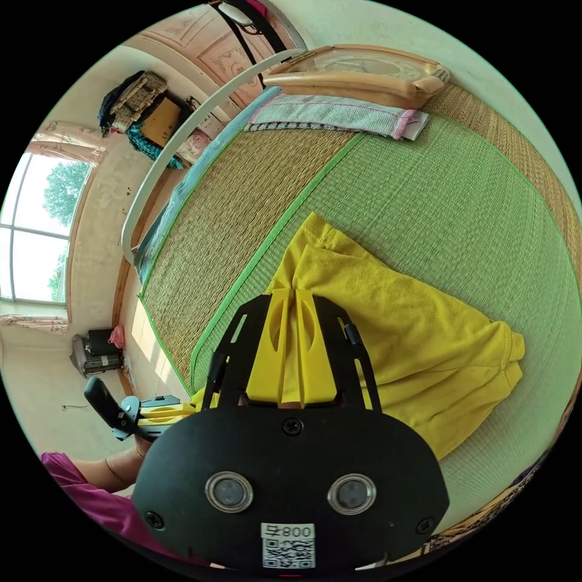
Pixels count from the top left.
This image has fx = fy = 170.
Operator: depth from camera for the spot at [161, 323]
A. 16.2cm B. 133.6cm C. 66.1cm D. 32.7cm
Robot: D
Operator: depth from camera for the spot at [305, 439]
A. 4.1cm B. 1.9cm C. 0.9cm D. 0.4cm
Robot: A
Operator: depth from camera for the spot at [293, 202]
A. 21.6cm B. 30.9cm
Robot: A
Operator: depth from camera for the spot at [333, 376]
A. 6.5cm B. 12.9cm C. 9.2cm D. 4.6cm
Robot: A
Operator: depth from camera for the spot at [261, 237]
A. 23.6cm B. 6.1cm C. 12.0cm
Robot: A
